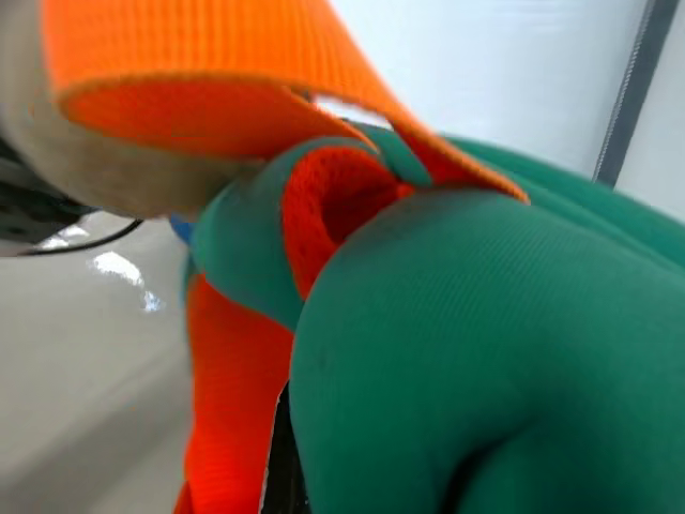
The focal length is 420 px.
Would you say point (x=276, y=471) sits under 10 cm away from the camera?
Yes.
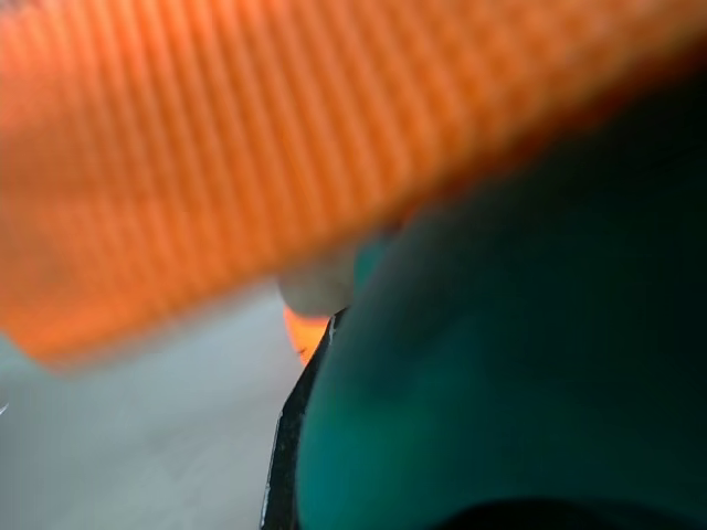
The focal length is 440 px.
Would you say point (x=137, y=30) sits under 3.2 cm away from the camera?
No.
